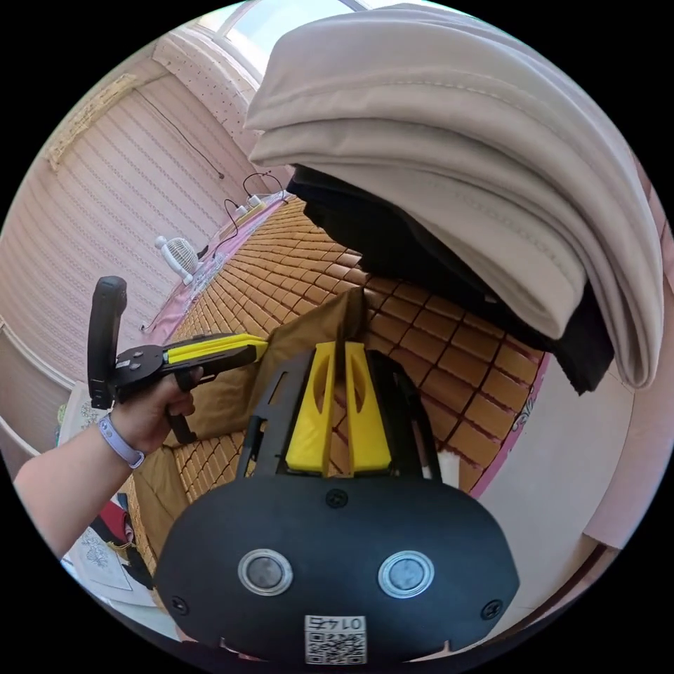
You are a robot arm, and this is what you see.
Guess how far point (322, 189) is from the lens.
12 centimeters
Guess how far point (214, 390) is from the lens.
26 centimeters
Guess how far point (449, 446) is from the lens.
12 centimeters
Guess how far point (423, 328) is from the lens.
17 centimeters
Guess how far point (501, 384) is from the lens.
12 centimeters
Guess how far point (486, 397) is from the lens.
12 centimeters
